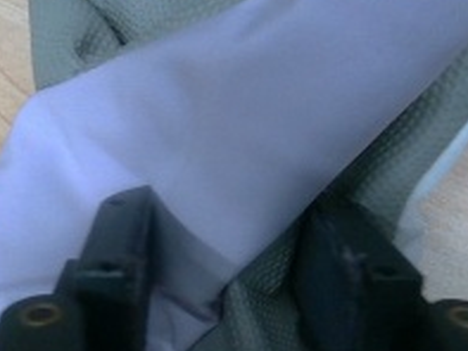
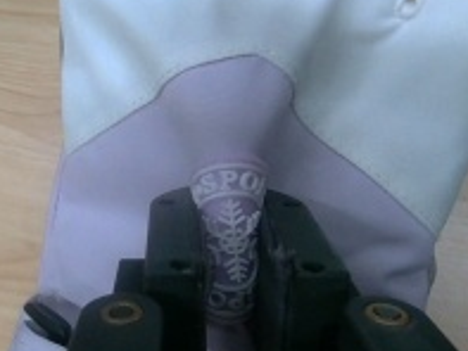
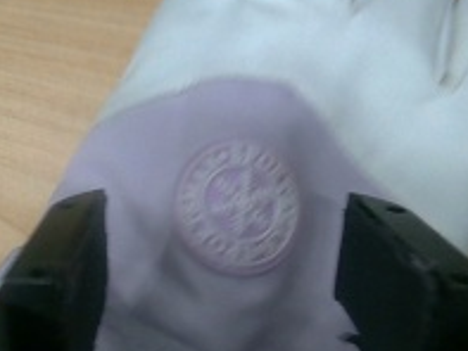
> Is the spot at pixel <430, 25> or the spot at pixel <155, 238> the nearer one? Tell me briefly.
It's the spot at pixel <155, 238>.
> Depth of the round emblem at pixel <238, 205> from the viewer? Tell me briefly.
Its depth is about 4.5 inches.
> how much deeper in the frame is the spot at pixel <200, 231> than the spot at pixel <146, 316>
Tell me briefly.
Around 0.8 inches, I think.
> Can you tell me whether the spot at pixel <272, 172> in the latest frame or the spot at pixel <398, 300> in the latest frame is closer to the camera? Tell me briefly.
Closer: the spot at pixel <398, 300> in the latest frame
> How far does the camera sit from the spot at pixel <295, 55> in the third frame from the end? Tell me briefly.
I'd estimate 3.2 inches.
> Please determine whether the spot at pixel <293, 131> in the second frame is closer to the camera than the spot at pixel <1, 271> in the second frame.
yes
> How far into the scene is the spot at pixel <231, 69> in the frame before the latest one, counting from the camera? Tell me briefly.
Maybe 3.9 inches.
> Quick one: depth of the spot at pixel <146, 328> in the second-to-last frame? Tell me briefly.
Looks like 2.6 inches.
